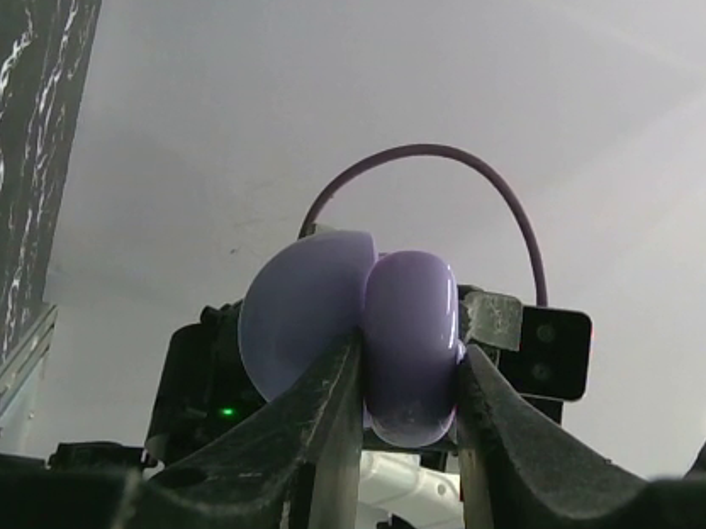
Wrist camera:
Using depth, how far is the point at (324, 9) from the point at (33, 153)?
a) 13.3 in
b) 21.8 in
a)
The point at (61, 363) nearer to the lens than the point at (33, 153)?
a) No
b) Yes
a)
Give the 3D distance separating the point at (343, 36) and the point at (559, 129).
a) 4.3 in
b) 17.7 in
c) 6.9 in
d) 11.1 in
d)
